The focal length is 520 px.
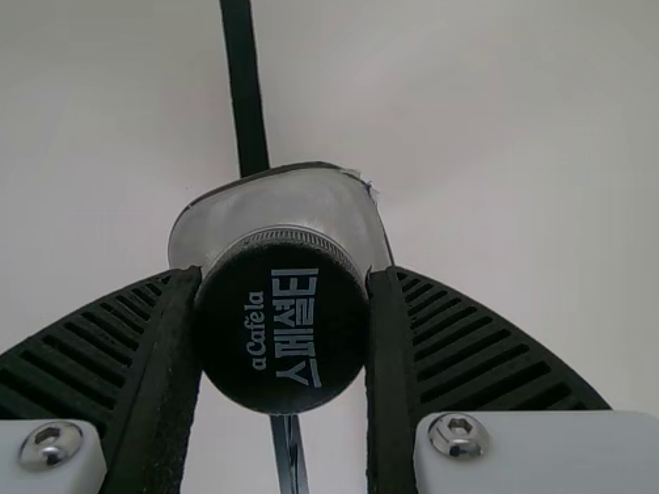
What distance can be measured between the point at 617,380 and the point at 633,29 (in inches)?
9.22

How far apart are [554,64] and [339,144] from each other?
15.2cm

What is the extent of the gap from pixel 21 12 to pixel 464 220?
0.313 m

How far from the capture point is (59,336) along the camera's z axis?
3.50 inches

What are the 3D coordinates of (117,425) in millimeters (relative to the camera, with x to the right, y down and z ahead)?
(-30, 25, 73)

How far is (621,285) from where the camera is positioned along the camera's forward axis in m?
0.344

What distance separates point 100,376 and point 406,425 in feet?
0.166

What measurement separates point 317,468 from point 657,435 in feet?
0.985

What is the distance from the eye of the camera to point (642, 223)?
34.4 centimetres

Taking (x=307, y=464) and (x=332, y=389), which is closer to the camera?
(x=332, y=389)

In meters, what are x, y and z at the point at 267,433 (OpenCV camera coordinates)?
(-0.040, 0.120, 0.332)

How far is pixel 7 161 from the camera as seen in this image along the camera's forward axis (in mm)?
321

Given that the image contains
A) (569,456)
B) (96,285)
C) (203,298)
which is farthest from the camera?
(96,285)

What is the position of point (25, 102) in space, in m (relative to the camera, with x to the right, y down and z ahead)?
(-0.193, -0.092, 0.322)

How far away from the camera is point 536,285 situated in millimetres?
340

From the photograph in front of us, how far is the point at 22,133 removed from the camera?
322mm

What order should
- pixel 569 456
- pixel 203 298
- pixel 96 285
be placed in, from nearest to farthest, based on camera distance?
pixel 569 456, pixel 203 298, pixel 96 285

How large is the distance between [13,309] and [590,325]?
0.376m

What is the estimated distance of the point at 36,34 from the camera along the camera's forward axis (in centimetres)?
32.1

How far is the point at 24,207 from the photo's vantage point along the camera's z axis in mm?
322

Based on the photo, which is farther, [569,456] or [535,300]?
[535,300]

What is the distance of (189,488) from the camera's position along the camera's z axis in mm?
330

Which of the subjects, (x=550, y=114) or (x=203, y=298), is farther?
(x=550, y=114)
